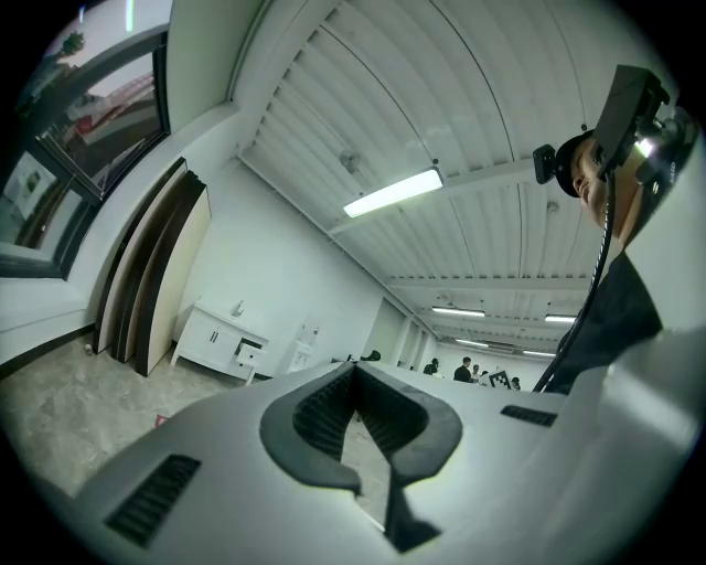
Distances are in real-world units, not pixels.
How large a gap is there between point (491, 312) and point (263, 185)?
18.277 ft

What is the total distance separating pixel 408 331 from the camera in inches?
196.11

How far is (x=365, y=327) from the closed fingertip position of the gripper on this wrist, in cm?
392.4

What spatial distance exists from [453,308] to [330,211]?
3375 millimetres

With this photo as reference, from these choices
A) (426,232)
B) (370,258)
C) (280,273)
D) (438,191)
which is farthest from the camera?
(370,258)

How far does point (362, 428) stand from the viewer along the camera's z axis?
2060 mm

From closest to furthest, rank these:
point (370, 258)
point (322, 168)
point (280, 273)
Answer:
point (322, 168), point (280, 273), point (370, 258)

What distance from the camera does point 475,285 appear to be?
102.47 inches

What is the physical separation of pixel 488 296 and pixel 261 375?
4.544 metres

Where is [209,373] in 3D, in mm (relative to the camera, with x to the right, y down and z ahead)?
(-1845, 1171, 1620)

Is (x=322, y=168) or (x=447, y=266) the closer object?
(x=322, y=168)

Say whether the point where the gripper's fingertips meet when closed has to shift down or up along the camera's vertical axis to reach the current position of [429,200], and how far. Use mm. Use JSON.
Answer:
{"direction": "up", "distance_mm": 935}

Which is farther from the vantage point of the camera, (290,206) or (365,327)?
(365,327)

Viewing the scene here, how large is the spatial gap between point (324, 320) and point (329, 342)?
1.558 ft

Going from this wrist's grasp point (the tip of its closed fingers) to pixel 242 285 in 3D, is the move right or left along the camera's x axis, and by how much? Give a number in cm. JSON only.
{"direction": "left", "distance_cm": 162.5}

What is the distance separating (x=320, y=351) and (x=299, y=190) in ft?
9.657

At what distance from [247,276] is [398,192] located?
2.298m

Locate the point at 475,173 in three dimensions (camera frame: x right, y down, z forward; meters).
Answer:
(1.164, -1.028, 1.196)

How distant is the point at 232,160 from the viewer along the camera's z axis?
1.930 m

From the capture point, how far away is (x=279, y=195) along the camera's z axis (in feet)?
8.394

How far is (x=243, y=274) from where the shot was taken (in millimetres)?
2230

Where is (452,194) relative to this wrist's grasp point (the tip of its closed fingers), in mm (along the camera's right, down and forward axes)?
(987, -927, 1289)

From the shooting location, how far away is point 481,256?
7.151ft

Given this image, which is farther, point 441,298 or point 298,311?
point 441,298

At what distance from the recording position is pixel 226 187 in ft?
6.506

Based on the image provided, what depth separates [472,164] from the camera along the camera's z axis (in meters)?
1.205

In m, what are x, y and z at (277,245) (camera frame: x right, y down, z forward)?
(-1.215, -0.615, 2.575)
